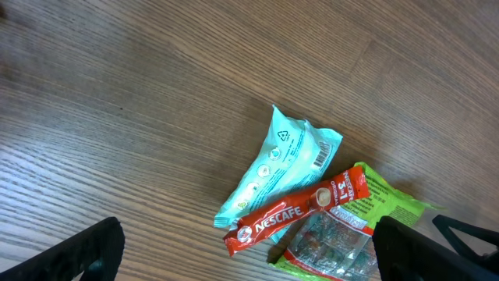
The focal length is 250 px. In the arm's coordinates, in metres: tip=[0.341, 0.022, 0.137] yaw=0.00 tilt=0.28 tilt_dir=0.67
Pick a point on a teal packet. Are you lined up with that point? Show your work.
Teal packet: pixel (288, 167)
Spot straight below the gripper: (213, 132)
Error right in the picture ≈ 0.065 m
Error up in the picture ≈ -0.027 m
Picture right, in the arm's axes = (cos(yaw), sin(yaw)) = (cos(0.00), sin(0.00)) = (1.000, 0.000)
Picture up, in the arm's axes = (-sin(yaw), cos(yaw)) = (0.000, 1.000)
Move = error right × picture right + error up × picture up = 0.065 × (1.000, 0.000) + (-0.027) × (0.000, 1.000) = (0.065, -0.027) m
New position = tip + move = (0.341, 0.022) + (0.065, -0.027) = (0.406, -0.005) m
Length of the move = √(0.065² + (-0.027)²) = 0.070 m
Lined up (within 0.02 m)? 0.070 ≥ 0.02, so no
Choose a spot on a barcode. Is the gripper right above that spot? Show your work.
Barcode: pixel (323, 155)
Spot straight below the gripper: (213, 132)
Error right in the picture ≈ 0.101 m
Error up in the picture ≈ -0.020 m
Picture right, in the arm's axes = (cos(yaw), sin(yaw)) = (cos(0.00), sin(0.00)) = (1.000, 0.000)
Picture up, in the arm's axes = (-sin(yaw), cos(yaw)) = (0.000, 1.000)
Move = error right × picture right + error up × picture up = 0.101 × (1.000, 0.000) + (-0.020) × (0.000, 1.000) = (0.101, -0.020) m
New position = tip + move = (0.341, 0.022) + (0.101, -0.020) = (0.442, 0.002) m
Length of the move = √(0.101² + (-0.020)²) = 0.103 m
Lined up (within 0.02 m)? 0.103 ≥ 0.02, so no
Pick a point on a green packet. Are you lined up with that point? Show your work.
Green packet: pixel (330, 254)
Spot straight below the gripper: (213, 132)
Error right in the picture ≈ 0.127 m
Error up in the picture ≈ -0.143 m
Picture right, in the arm's axes = (cos(yaw), sin(yaw)) = (cos(0.00), sin(0.00)) = (1.000, 0.000)
Picture up, in the arm's axes = (-sin(yaw), cos(yaw)) = (0.000, 1.000)
Move = error right × picture right + error up × picture up = 0.127 × (1.000, 0.000) + (-0.143) × (0.000, 1.000) = (0.127, -0.143) m
New position = tip + move = (0.341, 0.022) + (0.127, -0.143) = (0.468, -0.121) m
Length of the move = √(0.127² + (-0.143)²) = 0.191 m
Lined up (within 0.02 m)? 0.191 ≥ 0.02, so no
